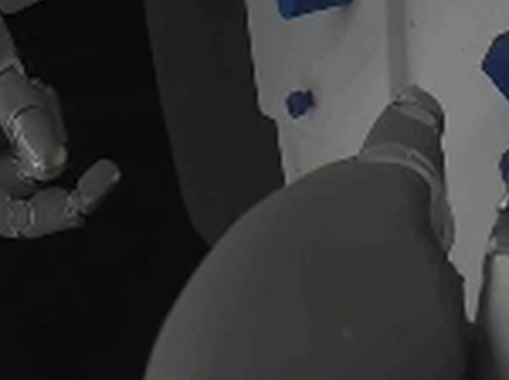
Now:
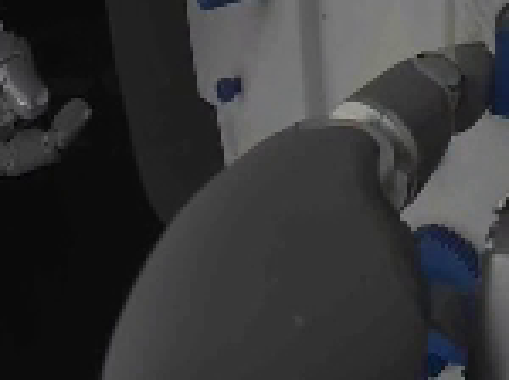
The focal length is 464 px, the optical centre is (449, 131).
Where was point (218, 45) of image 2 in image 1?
[287, 59]
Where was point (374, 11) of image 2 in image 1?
[474, 18]
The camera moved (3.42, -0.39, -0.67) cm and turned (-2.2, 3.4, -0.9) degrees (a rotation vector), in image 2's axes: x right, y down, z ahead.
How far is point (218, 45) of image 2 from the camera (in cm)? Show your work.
Same point in image 1: (287, 59)
Lens distortion: too large to triangulate
Depth by eye ≈ 29.1 cm
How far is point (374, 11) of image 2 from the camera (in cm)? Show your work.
Same point in image 1: (474, 18)
Lens distortion: too large to triangulate
Depth by eye ≈ 21.0 cm
